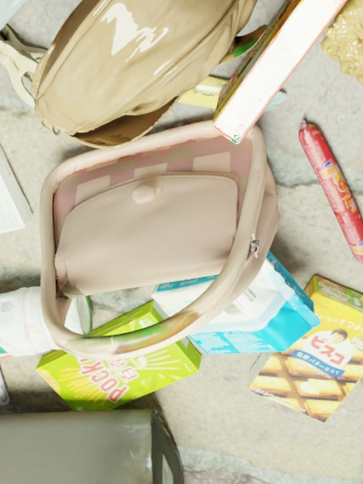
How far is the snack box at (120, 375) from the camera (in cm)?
78.2
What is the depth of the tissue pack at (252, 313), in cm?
66.6
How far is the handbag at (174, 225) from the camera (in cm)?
57.3
